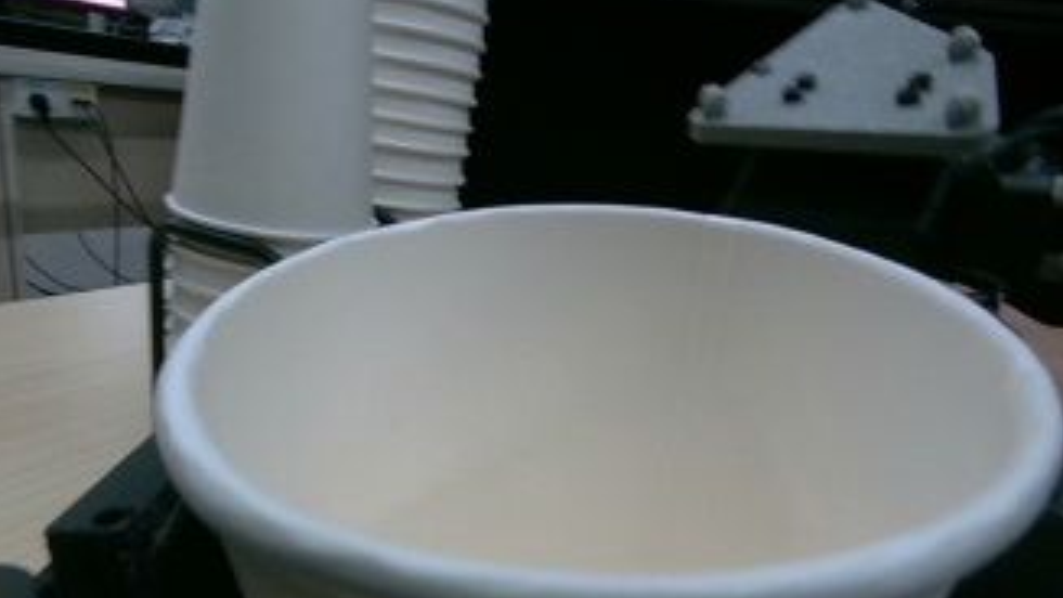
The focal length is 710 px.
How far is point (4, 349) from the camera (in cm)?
41.6
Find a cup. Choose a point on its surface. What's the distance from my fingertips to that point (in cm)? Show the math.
Where the fingertips would meet: at (567, 412), depth ≈ 11.4 cm
Cup: at (599, 511), depth ≈ 12.5 cm
Ahead = object depth - fingertip depth = 12.5 - 11.4 = 1.1 cm
Right of the fingertips ≈ 0.7 cm
Down from the fingertips ≈ 1.9 cm
Total distance = √(ahead² + right² + down²) = √(1.1² + 0.7² + 1.9²) = 2.3 cm
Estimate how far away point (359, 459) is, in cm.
10.0
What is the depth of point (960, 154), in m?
0.127
